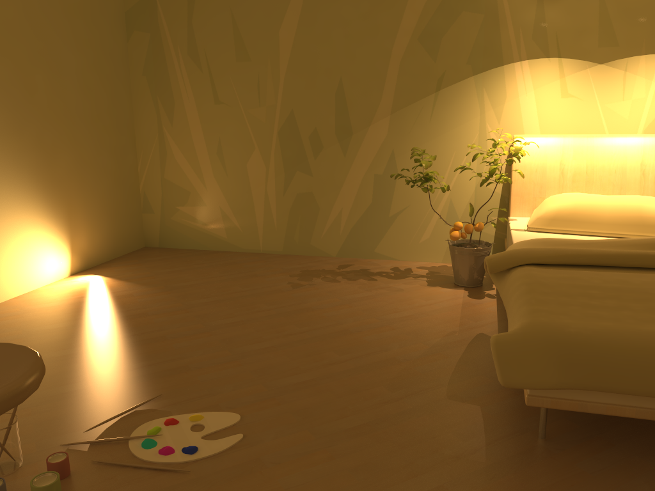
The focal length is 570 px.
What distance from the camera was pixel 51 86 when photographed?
3.57m

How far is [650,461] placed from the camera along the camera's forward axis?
1709 millimetres

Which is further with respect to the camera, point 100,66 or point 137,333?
point 100,66

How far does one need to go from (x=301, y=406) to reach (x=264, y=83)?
269 centimetres

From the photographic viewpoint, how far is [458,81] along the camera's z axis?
3727 mm

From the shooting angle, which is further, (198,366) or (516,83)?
(516,83)

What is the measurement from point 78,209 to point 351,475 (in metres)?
2.97

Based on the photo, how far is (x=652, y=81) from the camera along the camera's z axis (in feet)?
11.3

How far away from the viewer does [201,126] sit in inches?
169

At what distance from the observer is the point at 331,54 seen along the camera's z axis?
12.8 feet

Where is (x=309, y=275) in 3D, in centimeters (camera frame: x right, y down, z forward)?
(-12, 20, 376)

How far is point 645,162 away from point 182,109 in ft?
10.4

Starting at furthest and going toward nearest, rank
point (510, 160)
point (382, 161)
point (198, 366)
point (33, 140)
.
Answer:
1. point (382, 161)
2. point (33, 140)
3. point (510, 160)
4. point (198, 366)

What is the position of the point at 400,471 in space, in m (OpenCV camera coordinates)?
(0.21, 0.67, 1.68)

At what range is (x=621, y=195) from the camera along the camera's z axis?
344 centimetres

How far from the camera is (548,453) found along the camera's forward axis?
69.2 inches

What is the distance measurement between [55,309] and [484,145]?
9.25 feet

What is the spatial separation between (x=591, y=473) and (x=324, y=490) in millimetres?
782

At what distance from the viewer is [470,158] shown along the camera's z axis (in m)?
3.81

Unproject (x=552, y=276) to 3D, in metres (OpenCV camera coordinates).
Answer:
(0.85, 0.12, 2.15)

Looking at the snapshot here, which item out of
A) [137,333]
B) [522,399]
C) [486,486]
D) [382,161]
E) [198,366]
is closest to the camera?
[486,486]

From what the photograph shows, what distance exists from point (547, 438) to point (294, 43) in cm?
309

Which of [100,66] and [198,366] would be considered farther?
[100,66]
